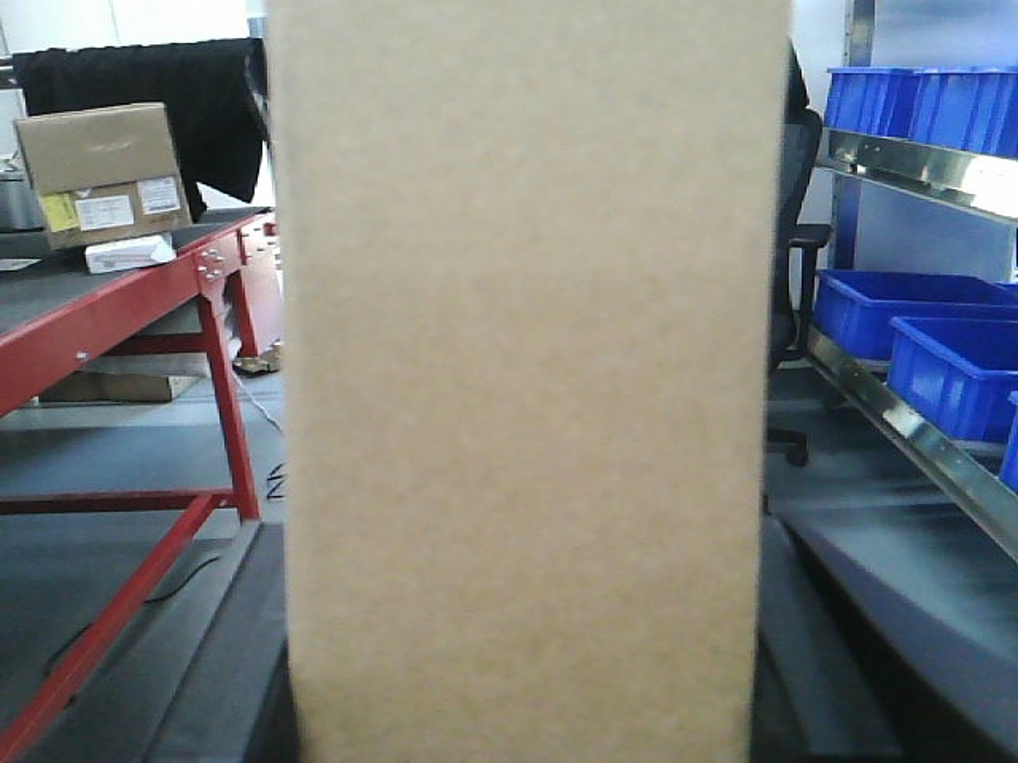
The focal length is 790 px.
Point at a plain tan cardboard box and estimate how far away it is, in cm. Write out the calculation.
Position in the image: (525, 366)
Edge pixels: (287, 381), (765, 381)
Size in pixels = 765 − 287 = 478 px
Actual size ≈ 4.6 cm
Depth = focal length × actual size / size in pixels = 790 × 4.6 / 478 = 7.6 cm
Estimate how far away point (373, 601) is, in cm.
7.7
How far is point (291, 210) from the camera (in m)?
0.074
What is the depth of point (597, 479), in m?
0.077
